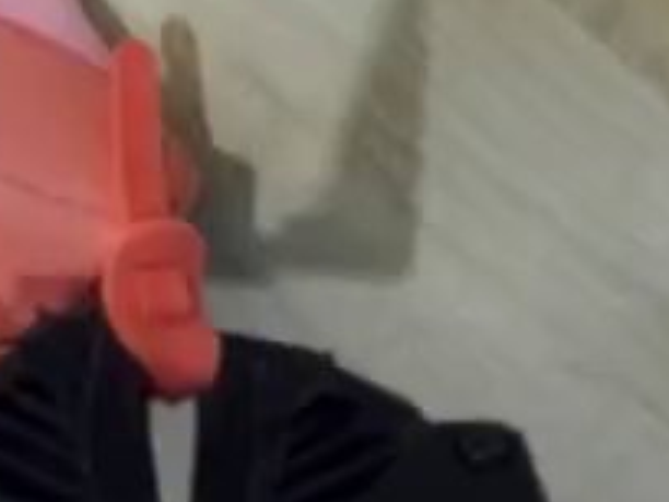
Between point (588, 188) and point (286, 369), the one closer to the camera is point (286, 369).
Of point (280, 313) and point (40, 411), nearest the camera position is point (40, 411).
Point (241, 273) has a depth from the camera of 23.5 cm.
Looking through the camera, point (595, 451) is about 24.9 cm away.
